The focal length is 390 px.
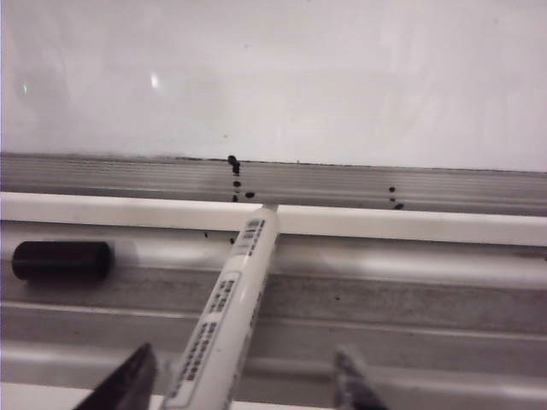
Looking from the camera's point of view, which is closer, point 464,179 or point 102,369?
point 102,369

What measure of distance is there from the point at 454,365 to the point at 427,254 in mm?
49

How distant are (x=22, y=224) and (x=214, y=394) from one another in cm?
13.5

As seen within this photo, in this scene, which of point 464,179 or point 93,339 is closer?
point 93,339

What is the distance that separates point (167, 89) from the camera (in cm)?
14.0

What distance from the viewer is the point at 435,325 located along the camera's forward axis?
13.1 cm

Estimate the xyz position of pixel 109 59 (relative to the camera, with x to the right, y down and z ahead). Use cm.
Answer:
(-5.8, -5.0, 13.5)

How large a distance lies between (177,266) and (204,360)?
71mm

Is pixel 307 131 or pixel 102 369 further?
pixel 307 131

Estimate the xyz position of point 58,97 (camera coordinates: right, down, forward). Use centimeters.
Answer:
(-8.2, -3.9, 14.5)

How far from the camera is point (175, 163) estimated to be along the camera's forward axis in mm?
156

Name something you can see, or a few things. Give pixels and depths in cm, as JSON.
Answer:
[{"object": "marker", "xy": [228, 316], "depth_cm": 10.2}, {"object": "whiteboard tray", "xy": [410, 290], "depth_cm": 14.6}, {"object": "black cap", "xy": [62, 260], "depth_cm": 14.7}]

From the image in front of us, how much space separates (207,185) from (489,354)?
0.374 feet

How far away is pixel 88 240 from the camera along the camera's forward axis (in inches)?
6.42

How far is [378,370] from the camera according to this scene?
115 millimetres

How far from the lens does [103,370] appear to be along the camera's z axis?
0.386ft

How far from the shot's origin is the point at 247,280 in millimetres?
115

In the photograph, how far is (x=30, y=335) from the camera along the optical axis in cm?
12.7
